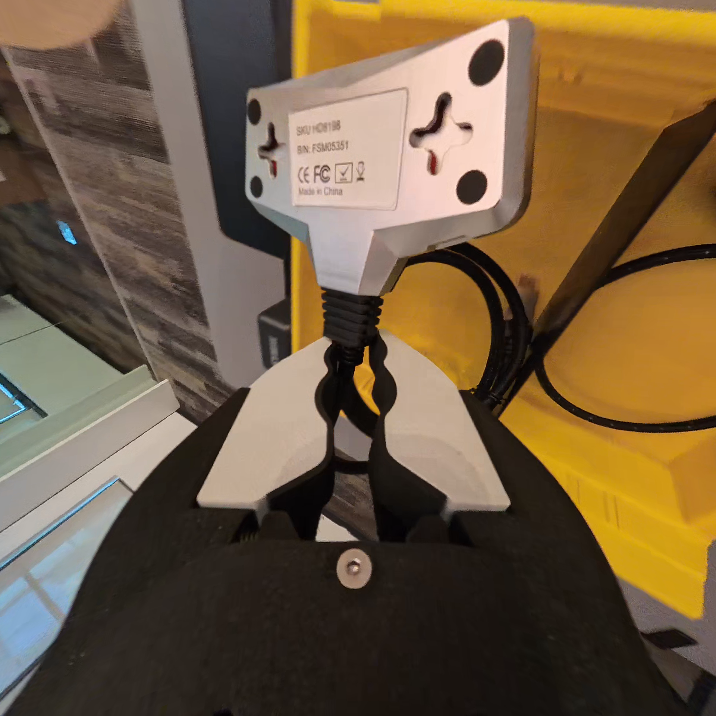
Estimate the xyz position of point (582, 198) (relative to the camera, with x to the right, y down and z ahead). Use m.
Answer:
(0.127, -0.090, 0.170)

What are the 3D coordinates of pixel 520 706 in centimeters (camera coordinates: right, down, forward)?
(2.0, 4.3, 3.7)

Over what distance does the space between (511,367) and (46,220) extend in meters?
3.546

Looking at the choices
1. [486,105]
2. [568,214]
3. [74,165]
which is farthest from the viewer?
[74,165]

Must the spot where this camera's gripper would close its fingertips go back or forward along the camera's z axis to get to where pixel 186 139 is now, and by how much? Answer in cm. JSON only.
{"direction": "forward", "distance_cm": 15.4}

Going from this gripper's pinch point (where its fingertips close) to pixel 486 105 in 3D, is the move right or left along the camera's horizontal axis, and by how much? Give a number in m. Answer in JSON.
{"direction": "right", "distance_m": 0.030}

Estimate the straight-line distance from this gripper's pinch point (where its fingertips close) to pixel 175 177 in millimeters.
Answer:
336

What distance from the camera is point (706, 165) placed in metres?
0.144

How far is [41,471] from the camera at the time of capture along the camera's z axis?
222.9 cm

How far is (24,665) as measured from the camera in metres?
1.758

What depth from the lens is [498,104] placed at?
65 mm

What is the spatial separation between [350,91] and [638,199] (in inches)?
5.02

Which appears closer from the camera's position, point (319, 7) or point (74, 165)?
point (319, 7)

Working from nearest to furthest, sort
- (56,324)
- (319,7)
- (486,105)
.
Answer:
(486,105) < (319,7) < (56,324)

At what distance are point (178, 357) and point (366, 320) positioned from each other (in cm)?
277.0

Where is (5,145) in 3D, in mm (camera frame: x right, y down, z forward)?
(-2243, -1347, 1909)

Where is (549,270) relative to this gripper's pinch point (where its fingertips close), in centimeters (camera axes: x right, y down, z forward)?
(12.5, -4.8, 5.0)

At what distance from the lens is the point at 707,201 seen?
0.149 meters

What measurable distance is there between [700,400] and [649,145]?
0.160 m

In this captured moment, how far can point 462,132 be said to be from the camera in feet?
0.235

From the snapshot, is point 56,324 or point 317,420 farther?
point 56,324

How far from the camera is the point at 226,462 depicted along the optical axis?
7.1cm

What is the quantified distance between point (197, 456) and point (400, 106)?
100mm

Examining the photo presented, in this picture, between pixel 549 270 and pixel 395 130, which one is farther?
pixel 549 270

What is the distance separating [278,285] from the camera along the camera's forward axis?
1.117 feet

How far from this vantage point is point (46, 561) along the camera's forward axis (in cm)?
212.3

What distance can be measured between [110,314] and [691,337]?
3595 mm
